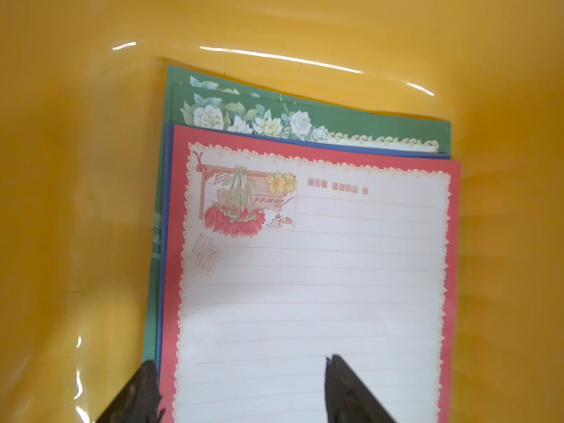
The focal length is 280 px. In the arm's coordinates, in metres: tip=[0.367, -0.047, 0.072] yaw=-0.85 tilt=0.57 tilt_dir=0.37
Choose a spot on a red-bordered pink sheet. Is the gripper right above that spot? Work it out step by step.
Red-bordered pink sheet: at (317, 279)
Where the gripper would land: (223, 324)
Error right in the image ≈ 0.051 m
Error up in the image ≈ 0.019 m
Image right, in the arm's axes = (cos(yaw), sin(yaw)) = (cos(-0.85), sin(-0.85)) = (0.660, -0.751)
Image up, in the arm's axes = (-sin(yaw), cos(yaw)) = (0.751, 0.660)
Move = error right × image right + error up × image up = 0.051 × (0.660, -0.751) + 0.019 × (0.751, 0.660) = (0.048, -0.026) m
New position = tip + move = (0.367, -0.047) + (0.048, -0.026) = (0.415, -0.073) m
Distance to move = √(0.048² + (-0.026)²) = 0.055 m
Lined up (within 0.02 m)? 0.055 ≥ 0.02, so no
